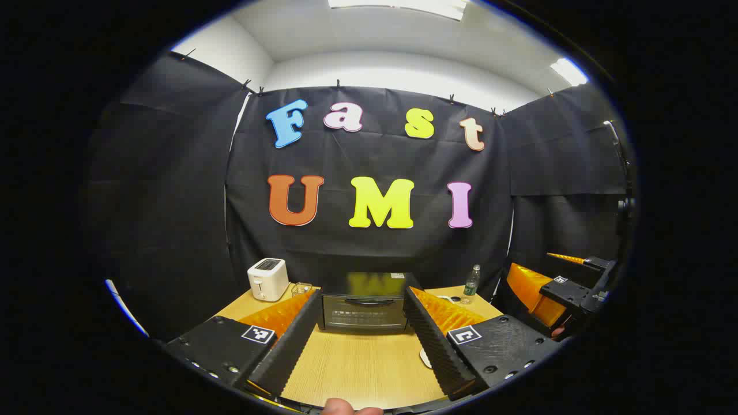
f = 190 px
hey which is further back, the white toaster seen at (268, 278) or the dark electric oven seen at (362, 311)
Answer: the white toaster
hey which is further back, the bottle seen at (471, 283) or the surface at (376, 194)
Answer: the surface at (376, 194)
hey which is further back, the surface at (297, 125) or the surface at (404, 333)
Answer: the surface at (297, 125)
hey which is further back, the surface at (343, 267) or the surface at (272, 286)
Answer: the surface at (343, 267)
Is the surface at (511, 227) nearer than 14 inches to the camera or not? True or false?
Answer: false
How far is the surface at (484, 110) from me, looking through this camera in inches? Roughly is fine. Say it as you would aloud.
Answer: thirty-six inches
